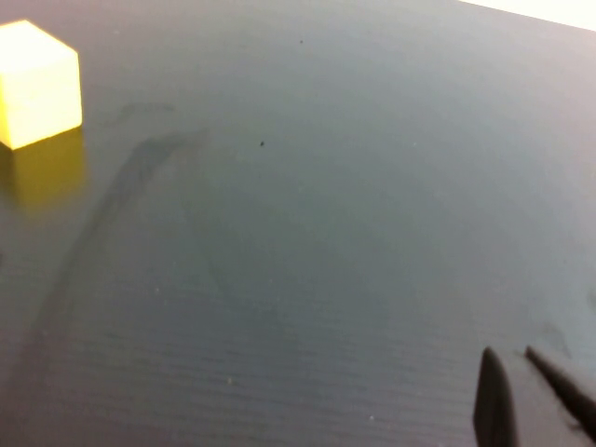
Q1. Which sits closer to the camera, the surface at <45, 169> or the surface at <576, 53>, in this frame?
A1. The surface at <45, 169>, I think.

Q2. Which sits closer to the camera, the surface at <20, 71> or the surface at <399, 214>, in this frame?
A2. The surface at <20, 71>, I think.

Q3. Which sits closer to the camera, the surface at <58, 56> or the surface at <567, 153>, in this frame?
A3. The surface at <58, 56>, I think.

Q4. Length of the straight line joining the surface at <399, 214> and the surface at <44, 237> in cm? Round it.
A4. It comes to 13 centimeters.

